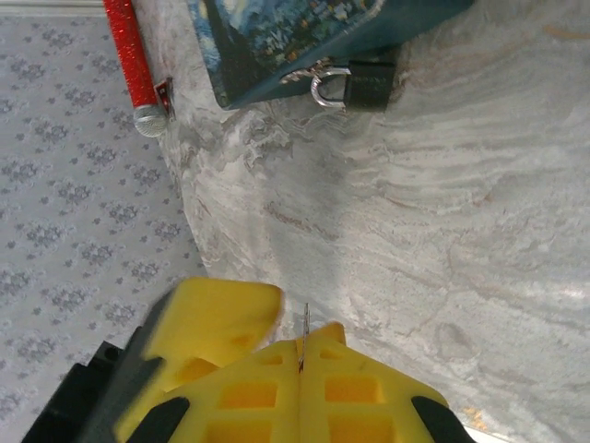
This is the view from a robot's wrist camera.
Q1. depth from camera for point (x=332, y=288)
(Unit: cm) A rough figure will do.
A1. 36 cm

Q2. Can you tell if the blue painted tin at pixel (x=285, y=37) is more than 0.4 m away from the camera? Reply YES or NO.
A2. NO

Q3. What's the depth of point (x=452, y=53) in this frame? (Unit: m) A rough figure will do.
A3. 0.20 m

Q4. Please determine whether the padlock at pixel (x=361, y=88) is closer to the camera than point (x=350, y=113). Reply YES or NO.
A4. YES

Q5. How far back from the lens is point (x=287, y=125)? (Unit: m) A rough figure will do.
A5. 0.34 m

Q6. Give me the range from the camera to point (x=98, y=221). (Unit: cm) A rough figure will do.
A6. 64 cm

